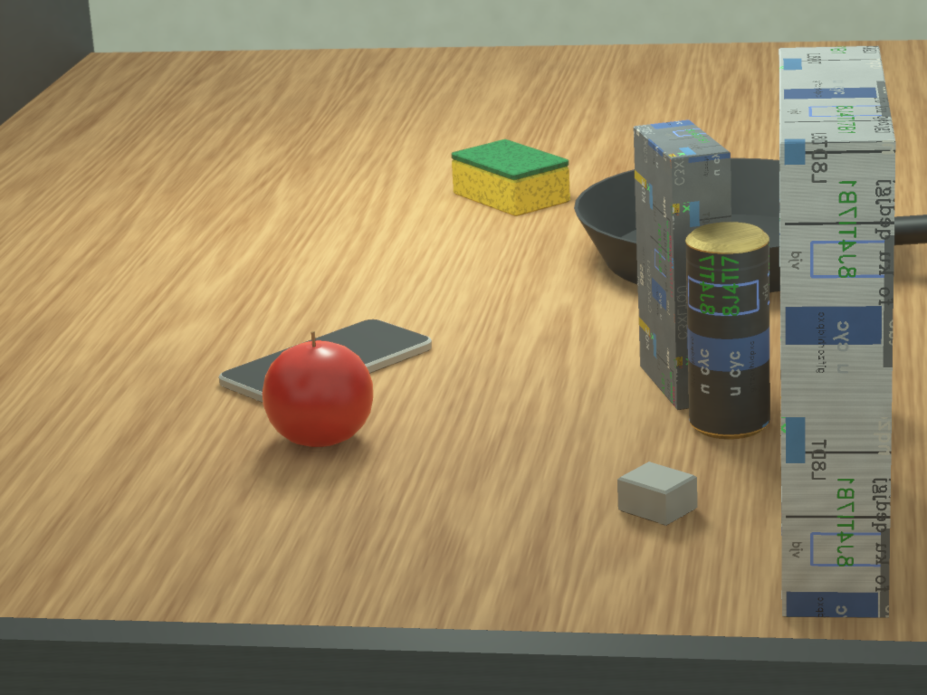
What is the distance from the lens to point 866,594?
1.253 meters

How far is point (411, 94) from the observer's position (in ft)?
7.738

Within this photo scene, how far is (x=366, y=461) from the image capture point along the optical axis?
149.3 cm

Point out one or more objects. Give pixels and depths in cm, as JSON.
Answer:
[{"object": "sponge", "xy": [511, 176], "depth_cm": 194.7}]

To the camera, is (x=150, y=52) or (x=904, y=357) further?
(x=150, y=52)

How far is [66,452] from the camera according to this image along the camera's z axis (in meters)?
1.534

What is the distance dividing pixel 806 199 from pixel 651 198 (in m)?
0.367

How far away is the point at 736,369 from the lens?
1.474 metres

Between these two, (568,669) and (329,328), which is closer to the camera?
(568,669)

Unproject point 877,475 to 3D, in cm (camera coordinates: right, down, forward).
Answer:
(22.1, 6.8, 122.7)

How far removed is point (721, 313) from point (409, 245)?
49.2cm

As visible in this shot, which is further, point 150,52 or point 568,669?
point 150,52

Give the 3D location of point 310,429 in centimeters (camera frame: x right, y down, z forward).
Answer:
(-9.9, 5.3, 148.9)

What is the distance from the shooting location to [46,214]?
2039mm

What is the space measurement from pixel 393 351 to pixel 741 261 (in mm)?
311

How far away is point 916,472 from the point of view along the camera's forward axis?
4.698 ft

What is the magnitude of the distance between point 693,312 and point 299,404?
0.261m

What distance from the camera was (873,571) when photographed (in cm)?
124.7
